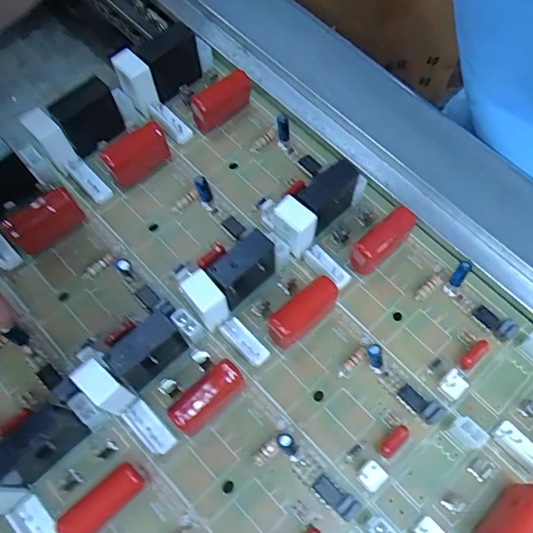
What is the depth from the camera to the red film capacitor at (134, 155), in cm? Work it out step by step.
Edge pixels: (109, 172), (166, 137)
Physical size across the view ≈ 2.7 cm
Size in the image = √((166 − 109)² + (172 − 137)²) = 67 px
Focal length ≈ 490 px
Distance from the camera = focal length × physical size ÷ size in the image = 490 × 2.7 ÷ 67 = 19.7 cm
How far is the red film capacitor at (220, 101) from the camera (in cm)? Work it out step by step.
Edge pixels: (193, 119), (250, 82)
Physical size across the view ≈ 3.0 cm
Size in the image = √((250 − 193)² + (119 − 82)²) = 68 px
Distance from the camera = focal length × physical size ÷ size in the image = 490 × 3.0 ÷ 68 = 21.6 cm
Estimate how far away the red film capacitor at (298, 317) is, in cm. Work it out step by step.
Edge pixels: (271, 338), (335, 284)
Physical size across the view ≈ 3.1 cm
Size in the image = √((335 − 271)² + (338 − 284)²) = 84 px
Distance from the camera = focal length × physical size ÷ size in the image = 490 × 3.1 ÷ 84 = 18.1 cm
